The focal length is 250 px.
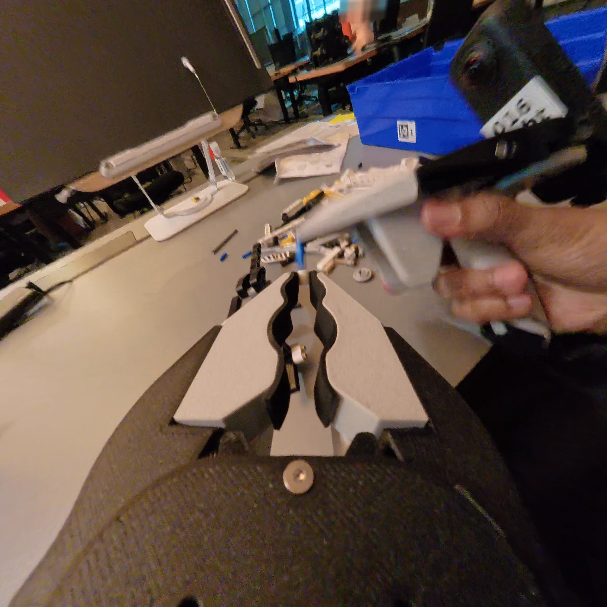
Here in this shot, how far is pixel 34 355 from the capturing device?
1.141ft

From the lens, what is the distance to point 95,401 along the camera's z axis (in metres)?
0.256

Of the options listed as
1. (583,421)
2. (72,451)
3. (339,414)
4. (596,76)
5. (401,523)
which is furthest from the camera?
(596,76)

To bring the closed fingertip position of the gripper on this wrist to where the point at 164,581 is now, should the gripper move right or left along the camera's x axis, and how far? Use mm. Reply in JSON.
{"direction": "left", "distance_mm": 21}

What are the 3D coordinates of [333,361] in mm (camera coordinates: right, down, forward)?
(9, 19, 81)

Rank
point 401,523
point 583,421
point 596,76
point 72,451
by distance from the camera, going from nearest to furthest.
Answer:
point 401,523 → point 583,421 → point 72,451 → point 596,76

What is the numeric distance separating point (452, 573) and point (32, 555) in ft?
0.917

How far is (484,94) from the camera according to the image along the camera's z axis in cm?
16.5

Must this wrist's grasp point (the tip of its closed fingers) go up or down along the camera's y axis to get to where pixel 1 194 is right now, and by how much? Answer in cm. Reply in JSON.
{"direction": "up", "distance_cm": 13.9}

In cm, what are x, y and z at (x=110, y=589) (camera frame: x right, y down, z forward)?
(-2.9, 4.2, 3.8)

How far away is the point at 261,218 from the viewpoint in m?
0.438

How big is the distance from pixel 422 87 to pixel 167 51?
401 millimetres

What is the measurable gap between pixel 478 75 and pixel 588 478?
0.235 metres

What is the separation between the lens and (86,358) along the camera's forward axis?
0.309 m

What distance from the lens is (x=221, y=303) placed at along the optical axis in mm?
307

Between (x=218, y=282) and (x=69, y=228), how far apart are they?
3911mm

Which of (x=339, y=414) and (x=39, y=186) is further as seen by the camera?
(x=39, y=186)

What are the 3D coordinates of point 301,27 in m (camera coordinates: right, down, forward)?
(-0.040, -5.377, 4.970)

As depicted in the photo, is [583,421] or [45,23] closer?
[583,421]

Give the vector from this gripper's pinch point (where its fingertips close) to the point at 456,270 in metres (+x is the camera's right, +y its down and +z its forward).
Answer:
(0.096, -0.007, 0.008)

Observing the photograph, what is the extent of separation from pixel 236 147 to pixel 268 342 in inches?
201.19

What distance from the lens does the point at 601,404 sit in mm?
142

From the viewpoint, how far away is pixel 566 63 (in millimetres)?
137

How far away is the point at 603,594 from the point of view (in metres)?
0.104

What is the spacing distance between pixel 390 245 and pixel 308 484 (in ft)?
0.382

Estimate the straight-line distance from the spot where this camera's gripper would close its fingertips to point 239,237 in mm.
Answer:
298

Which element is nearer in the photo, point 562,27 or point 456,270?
point 456,270
